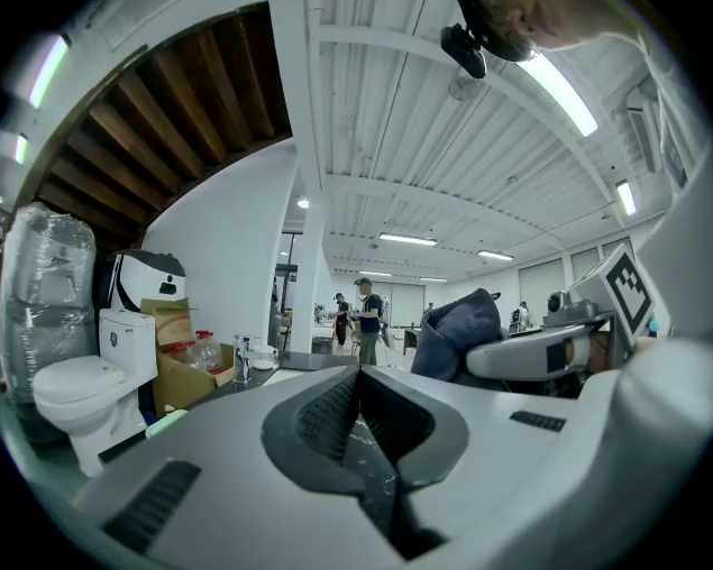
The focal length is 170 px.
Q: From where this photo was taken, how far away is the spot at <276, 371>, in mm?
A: 662 mm
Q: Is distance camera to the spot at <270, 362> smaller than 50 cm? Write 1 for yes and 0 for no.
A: 0
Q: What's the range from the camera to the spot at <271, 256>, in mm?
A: 1260 mm
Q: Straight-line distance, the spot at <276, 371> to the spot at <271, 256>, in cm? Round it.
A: 92 cm
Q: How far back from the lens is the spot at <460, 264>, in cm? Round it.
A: 447 cm
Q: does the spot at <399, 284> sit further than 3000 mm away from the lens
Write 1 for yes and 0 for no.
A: 1
